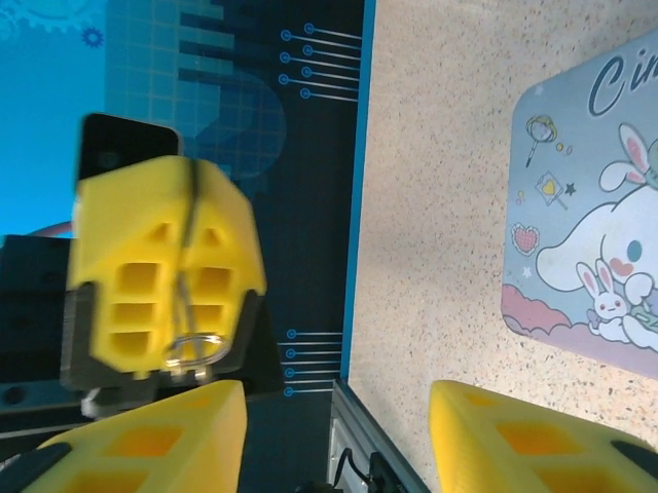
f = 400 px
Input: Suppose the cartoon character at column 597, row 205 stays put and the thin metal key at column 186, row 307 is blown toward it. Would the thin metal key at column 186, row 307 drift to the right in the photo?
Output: yes
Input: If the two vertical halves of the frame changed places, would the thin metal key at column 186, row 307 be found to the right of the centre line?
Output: yes
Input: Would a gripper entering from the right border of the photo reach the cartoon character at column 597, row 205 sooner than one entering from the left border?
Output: yes
